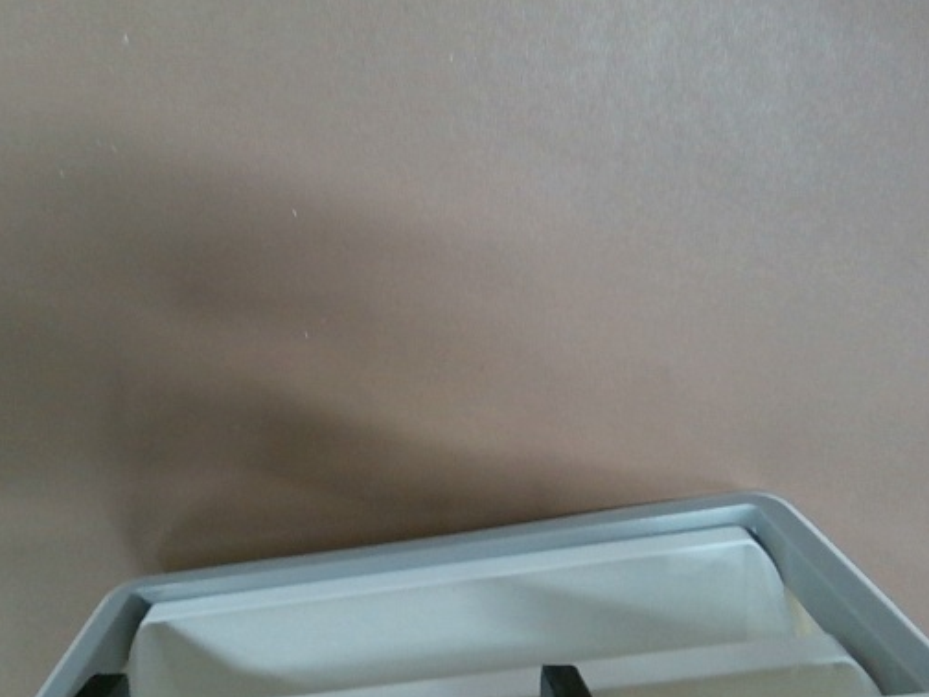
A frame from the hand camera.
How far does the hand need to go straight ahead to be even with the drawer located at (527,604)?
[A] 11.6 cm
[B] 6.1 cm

[A] 11.6 cm

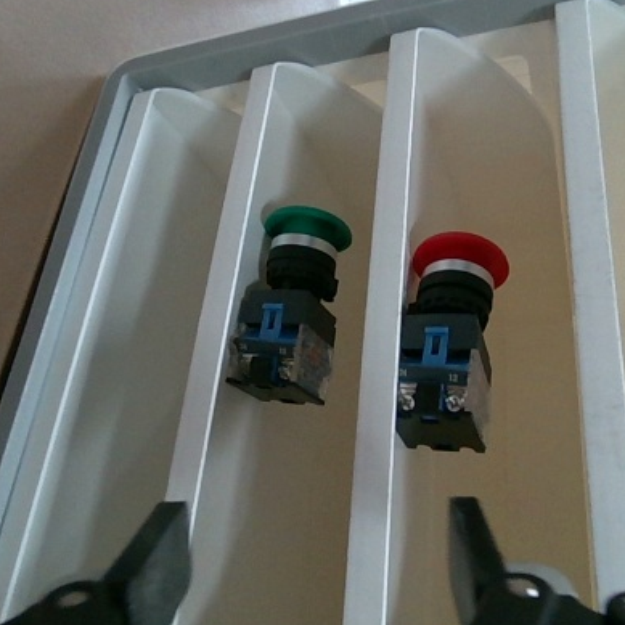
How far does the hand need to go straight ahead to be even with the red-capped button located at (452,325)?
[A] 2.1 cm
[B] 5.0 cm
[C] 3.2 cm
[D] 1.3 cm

[B] 5.0 cm

